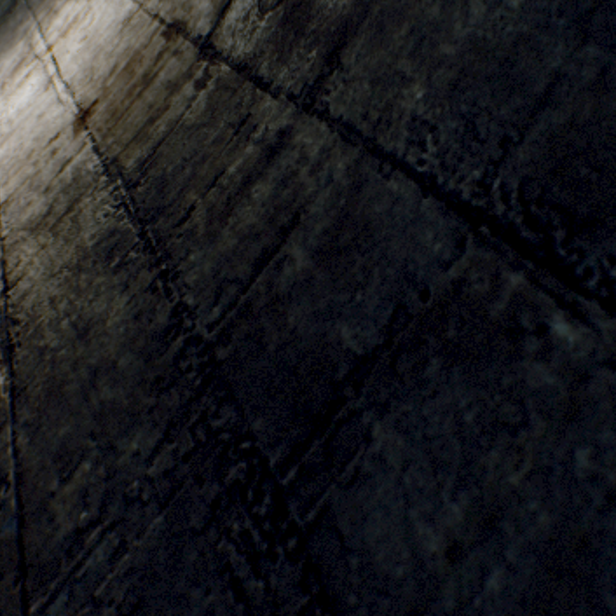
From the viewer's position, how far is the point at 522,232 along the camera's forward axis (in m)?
0.47

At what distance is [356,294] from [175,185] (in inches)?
20.6

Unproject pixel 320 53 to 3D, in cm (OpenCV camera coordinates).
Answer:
(2, -39, 80)

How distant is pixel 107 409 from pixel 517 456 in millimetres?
588

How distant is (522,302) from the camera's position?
0.46m

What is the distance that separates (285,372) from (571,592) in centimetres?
34

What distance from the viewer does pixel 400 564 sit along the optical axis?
18.4 inches

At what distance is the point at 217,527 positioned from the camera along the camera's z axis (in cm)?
61

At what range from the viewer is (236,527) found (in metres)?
0.59

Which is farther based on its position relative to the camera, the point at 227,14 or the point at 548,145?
the point at 227,14

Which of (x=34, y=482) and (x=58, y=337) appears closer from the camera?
(x=34, y=482)

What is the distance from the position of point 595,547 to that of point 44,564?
656 millimetres

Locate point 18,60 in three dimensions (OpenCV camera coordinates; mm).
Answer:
(-1240, -1089, 2466)

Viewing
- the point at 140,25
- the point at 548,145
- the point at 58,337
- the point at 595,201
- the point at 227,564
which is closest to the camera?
the point at 595,201

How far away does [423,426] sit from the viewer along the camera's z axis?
490mm

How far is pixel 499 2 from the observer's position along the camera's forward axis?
0.55 metres

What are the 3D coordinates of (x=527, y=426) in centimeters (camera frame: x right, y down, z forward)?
(17, 9, 43)

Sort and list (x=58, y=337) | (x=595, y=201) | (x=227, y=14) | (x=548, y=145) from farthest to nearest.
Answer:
(x=227, y=14)
(x=58, y=337)
(x=548, y=145)
(x=595, y=201)

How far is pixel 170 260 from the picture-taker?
90cm

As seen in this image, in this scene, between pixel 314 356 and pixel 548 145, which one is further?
pixel 314 356

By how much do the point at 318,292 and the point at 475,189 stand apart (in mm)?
214

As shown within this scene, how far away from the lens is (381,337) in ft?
1.82

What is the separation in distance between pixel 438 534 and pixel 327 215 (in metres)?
0.37
